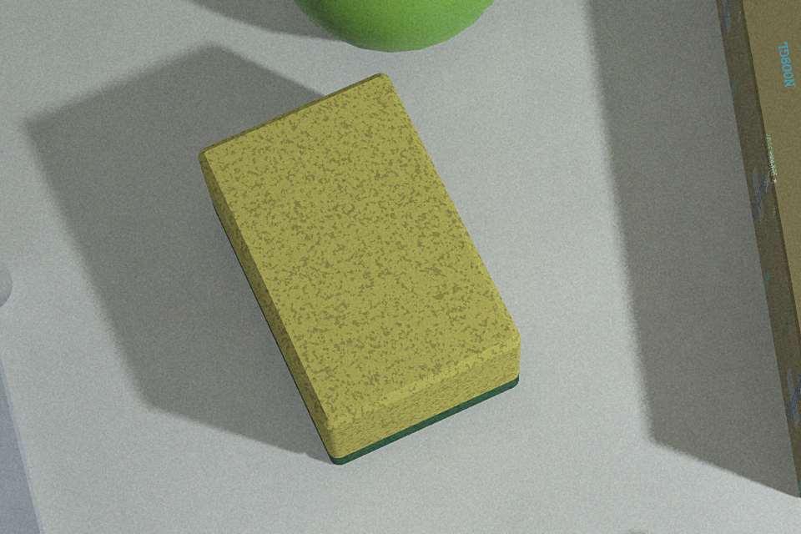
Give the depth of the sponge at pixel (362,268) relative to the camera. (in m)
Roughly 0.550 meters

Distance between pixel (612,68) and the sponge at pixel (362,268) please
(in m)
Roughly 0.107 meters

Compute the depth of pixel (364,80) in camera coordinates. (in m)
Roughly 0.570 meters

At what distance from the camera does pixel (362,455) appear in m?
Roughly 0.569 meters

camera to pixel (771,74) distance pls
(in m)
Roughly 0.565 meters

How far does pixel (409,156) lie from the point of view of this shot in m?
Roughly 0.560 meters

